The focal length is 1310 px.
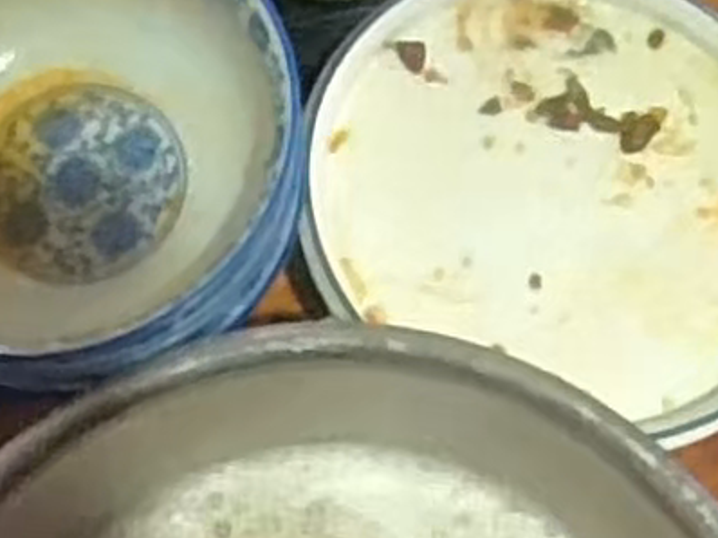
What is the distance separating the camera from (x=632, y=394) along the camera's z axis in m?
0.576

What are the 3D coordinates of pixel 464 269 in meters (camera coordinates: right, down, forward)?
(0.047, 0.000, 0.587)

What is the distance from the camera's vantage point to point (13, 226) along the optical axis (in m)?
0.565

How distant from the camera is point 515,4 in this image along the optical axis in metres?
0.642

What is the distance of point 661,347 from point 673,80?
13.8 cm

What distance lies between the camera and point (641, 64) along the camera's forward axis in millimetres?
639

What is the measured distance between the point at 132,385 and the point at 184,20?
0.533ft

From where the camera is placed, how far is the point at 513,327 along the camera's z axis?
581 mm

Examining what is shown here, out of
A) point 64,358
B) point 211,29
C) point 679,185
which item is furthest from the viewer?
point 679,185

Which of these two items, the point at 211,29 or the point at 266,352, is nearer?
the point at 266,352

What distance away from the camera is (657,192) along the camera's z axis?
0.614 meters

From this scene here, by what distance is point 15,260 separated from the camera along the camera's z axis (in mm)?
558

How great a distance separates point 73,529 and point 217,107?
19.0 centimetres

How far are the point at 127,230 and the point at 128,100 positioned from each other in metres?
0.060

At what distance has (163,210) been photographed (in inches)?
22.40

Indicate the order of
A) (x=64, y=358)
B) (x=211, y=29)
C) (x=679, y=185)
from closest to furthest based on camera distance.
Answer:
(x=64, y=358) < (x=211, y=29) < (x=679, y=185)

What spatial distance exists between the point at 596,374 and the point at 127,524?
0.698ft

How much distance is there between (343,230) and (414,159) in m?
0.050

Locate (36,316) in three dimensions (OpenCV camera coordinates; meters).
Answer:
(-0.132, 0.019, 0.538)

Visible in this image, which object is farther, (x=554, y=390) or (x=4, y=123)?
(x=4, y=123)

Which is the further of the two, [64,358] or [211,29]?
[211,29]

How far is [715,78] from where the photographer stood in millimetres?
636

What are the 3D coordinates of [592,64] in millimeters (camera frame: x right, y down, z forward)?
(115, -101, 638)
